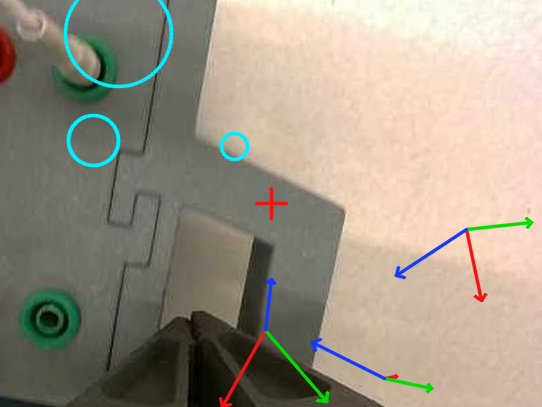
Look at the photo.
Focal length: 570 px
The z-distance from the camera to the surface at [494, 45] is 8.9 inches.
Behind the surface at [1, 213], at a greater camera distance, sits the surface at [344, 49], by 3.9 inches.
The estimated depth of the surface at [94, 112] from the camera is 4.7 inches.
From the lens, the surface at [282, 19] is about 8.3 inches away.
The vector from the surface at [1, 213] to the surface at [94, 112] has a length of 1.2 inches.
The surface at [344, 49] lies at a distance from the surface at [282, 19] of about 1.0 inches.
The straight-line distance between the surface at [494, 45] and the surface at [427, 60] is 1.0 inches.
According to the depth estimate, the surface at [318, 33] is 8.5 inches from the camera.
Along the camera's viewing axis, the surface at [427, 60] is 8.8 inches out.
